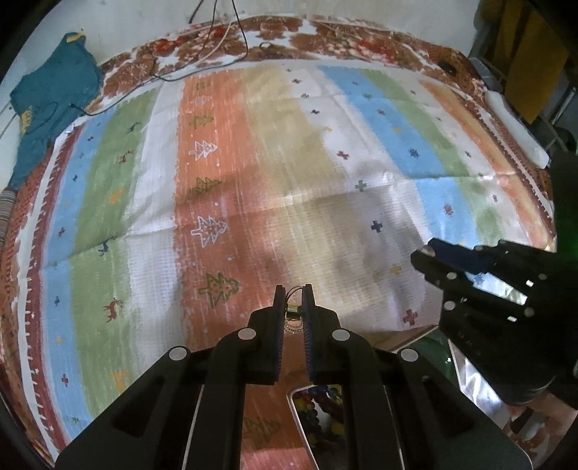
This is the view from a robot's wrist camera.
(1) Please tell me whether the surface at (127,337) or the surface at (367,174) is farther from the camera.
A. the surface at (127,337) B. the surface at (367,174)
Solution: B
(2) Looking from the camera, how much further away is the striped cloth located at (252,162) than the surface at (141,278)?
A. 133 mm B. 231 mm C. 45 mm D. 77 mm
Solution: D
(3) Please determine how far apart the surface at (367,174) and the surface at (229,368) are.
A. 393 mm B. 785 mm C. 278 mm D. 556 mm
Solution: C
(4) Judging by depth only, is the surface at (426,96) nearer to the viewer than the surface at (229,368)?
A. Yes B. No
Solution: B
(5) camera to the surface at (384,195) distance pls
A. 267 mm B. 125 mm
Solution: A
